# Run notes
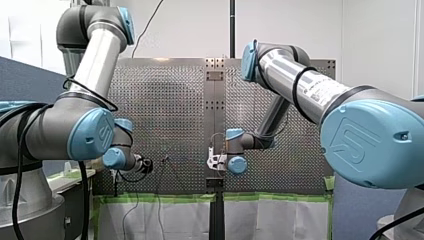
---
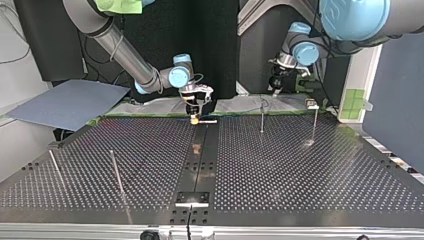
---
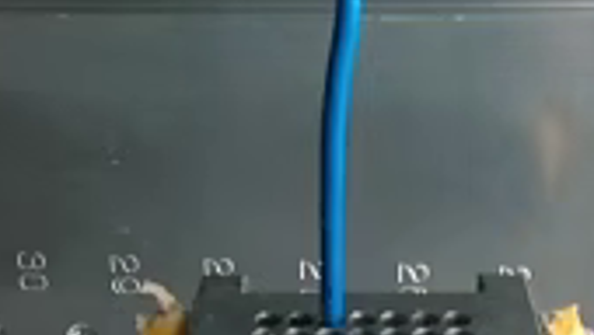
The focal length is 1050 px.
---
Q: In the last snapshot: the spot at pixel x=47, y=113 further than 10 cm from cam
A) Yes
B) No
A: A) Yes
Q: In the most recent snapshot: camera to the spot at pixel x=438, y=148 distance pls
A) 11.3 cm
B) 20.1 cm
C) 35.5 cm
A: B) 20.1 cm
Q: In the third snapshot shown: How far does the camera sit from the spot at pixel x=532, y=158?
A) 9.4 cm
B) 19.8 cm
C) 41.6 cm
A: B) 19.8 cm
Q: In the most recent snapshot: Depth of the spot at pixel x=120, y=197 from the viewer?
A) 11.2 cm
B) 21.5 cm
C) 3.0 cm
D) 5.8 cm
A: B) 21.5 cm
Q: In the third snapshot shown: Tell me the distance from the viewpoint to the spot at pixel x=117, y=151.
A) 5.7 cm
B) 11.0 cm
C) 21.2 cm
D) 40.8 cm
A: C) 21.2 cm
